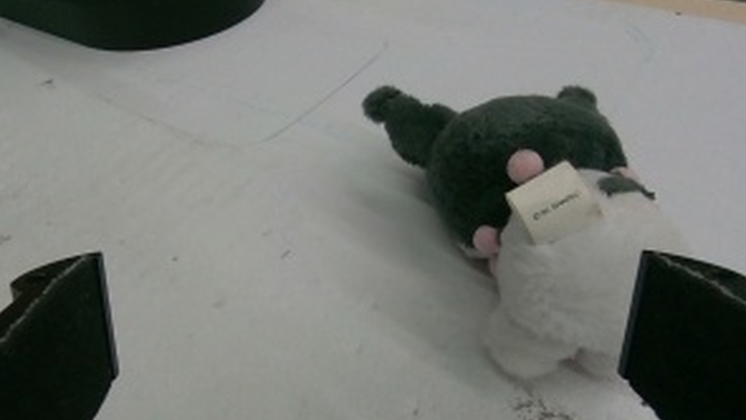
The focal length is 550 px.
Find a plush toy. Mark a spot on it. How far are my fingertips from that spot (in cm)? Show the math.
Where the fingertips would meet: pixel (350, 294), depth ≈ 11.2 cm
Plush toy: pixel (567, 279), depth ≈ 13.8 cm
Forward = object depth − fingertip depth = 13.8 − 11.2 = 2.6 cm
Right of the fingertips ≈ 5.7 cm
Down from the fingertips ≈ -0.2 cm
Distance = √(forward² + right² + down²) = √(2.6² + 5.7² + (-0.2)²) = 6.3 cm
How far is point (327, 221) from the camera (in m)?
0.224
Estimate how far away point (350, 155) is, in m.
0.254
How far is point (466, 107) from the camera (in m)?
0.272
